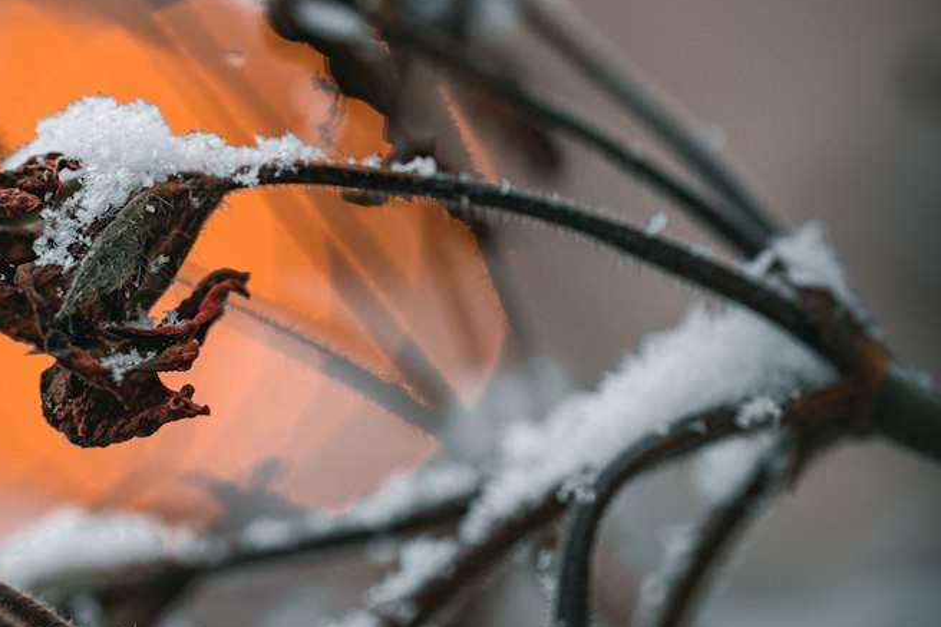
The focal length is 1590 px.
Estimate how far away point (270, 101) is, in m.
0.138
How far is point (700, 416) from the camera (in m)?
0.084
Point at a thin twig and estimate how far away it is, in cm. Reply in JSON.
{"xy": [578, 224], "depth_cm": 7.9}
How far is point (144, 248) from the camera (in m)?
0.070
